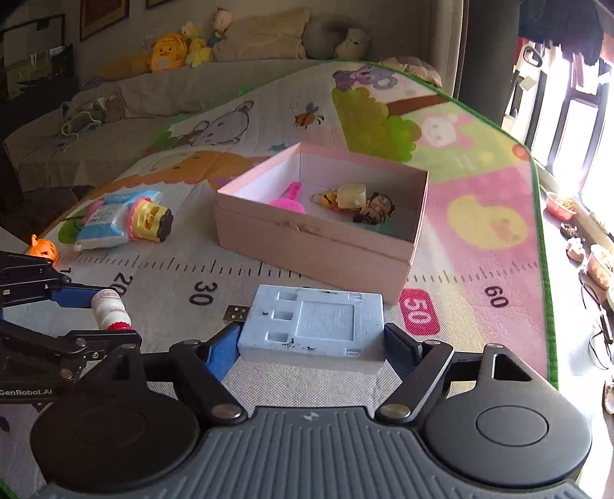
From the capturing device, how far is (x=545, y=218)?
170.9 cm

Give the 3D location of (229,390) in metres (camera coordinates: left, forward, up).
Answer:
(0.059, 0.184, -0.096)

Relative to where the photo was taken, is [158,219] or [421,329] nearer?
[421,329]

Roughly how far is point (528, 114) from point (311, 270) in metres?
4.078

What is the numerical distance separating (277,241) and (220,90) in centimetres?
130.5

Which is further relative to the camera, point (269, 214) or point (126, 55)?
point (126, 55)

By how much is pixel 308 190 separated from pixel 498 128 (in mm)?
397

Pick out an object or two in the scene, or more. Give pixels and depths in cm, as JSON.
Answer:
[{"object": "box", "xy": [318, 245], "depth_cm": 25.0}, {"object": "pale blue charger", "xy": [313, 324], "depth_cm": 12.2}]

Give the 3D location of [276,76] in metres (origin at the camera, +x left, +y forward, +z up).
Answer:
(0.158, 1.111, 0.831)

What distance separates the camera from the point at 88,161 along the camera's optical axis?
2.886 ft

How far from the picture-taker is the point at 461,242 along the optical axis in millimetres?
332

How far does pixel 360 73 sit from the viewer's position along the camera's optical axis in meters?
0.576

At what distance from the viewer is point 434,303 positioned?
0.260m

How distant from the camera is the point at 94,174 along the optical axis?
905 mm

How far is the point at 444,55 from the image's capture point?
2.153 ft

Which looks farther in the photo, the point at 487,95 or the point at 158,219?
the point at 487,95

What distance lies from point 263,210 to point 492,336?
0.247 metres

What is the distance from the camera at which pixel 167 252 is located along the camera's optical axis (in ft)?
0.979
